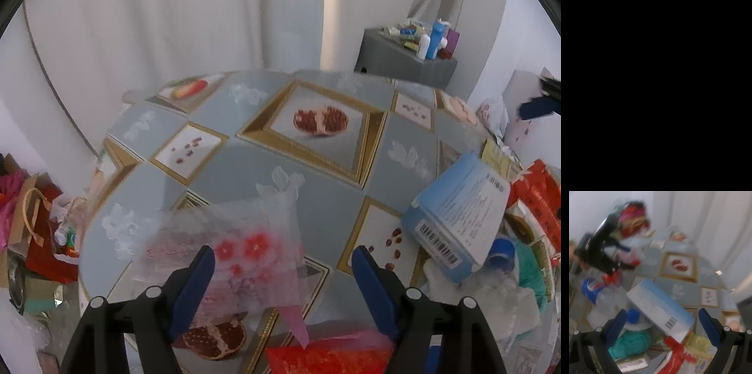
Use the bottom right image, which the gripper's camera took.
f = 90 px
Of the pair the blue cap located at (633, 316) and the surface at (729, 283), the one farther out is the surface at (729, 283).
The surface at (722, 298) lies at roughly 29.5 cm from the camera.
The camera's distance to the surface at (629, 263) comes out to 28.6 cm.
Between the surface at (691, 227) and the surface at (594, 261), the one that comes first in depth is the surface at (594, 261).
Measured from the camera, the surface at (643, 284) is 21.1 cm away.
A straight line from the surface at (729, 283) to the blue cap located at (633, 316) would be 96.2 cm long.
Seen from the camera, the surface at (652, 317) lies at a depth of 17.1 cm.
